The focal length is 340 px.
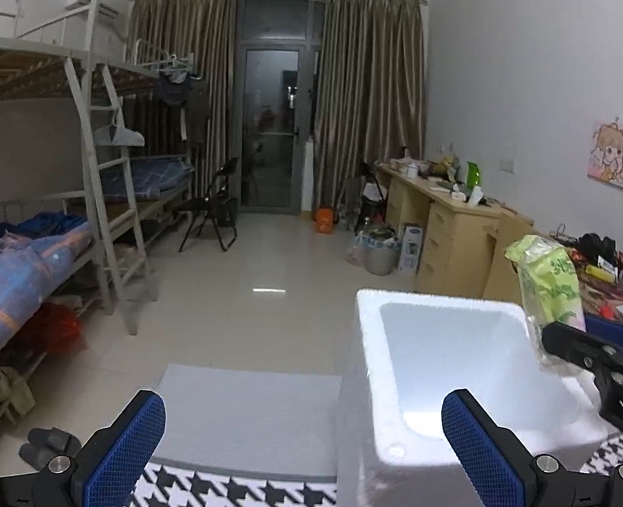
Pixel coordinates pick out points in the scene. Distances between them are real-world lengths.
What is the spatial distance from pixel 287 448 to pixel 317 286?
76.97 inches

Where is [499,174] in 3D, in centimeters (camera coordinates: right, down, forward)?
(129.9, -58.4, 203.9)

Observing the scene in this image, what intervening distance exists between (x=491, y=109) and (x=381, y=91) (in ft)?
4.759

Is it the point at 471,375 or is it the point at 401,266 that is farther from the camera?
the point at 401,266

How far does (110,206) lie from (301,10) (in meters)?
2.851

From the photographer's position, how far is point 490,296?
123.9cm

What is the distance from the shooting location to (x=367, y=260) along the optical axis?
2.520 m

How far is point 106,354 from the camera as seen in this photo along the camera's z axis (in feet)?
4.577

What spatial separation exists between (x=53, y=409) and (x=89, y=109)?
1.361 metres

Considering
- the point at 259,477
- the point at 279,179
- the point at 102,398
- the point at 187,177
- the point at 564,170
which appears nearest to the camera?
the point at 259,477

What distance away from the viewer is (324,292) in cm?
218.7

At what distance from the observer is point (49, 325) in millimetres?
1203

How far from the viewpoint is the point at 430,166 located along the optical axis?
2760 millimetres

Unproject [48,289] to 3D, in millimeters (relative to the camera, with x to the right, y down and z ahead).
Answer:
(-991, 102, 983)

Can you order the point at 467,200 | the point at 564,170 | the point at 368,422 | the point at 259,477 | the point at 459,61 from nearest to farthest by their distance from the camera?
the point at 368,422
the point at 259,477
the point at 564,170
the point at 467,200
the point at 459,61

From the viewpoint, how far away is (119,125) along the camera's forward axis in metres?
1.496

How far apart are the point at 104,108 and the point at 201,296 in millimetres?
1276

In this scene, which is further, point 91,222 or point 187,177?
point 187,177

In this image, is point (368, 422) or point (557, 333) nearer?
point (557, 333)

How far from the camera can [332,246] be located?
300.5 centimetres

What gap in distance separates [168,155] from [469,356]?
357.6 centimetres

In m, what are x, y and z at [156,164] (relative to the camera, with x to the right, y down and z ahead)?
(-1.510, -0.913, 2.992)

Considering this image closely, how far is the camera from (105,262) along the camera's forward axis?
5.356 feet
